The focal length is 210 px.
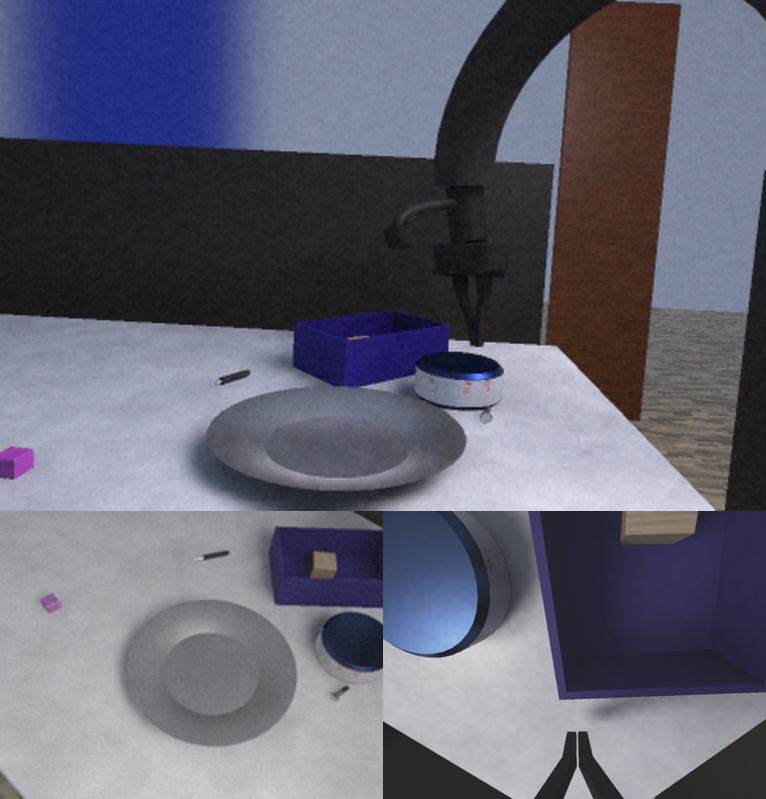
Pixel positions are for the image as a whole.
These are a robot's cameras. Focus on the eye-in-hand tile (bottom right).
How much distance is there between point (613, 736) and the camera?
166 millimetres

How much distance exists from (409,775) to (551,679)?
1.354 feet

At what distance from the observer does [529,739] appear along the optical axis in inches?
7.00

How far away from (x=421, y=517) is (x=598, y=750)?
18.4 centimetres

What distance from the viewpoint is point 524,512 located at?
120mm

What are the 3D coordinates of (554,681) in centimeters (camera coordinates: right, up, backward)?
(-1.5, -2.0, -15.5)

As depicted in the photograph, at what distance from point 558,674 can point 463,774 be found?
1.535ft

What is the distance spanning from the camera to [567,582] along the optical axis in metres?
0.124

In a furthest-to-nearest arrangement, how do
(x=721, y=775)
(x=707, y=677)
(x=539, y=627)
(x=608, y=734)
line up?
(x=721, y=775) > (x=608, y=734) > (x=539, y=627) > (x=707, y=677)

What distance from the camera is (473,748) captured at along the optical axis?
190 millimetres

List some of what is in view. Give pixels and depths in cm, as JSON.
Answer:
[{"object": "can", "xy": [438, 580], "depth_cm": 10.4}, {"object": "tray", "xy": [658, 603], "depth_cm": 12.5}]

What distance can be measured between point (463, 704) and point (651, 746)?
0.515 ft

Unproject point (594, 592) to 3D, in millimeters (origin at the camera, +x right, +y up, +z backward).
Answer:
(12, 38, -127)

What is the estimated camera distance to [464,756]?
0.638 ft

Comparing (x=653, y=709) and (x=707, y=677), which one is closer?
(x=707, y=677)

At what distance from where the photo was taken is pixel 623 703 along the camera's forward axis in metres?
0.154

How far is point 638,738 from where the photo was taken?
0.163m

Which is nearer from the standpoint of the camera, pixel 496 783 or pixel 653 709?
pixel 653 709
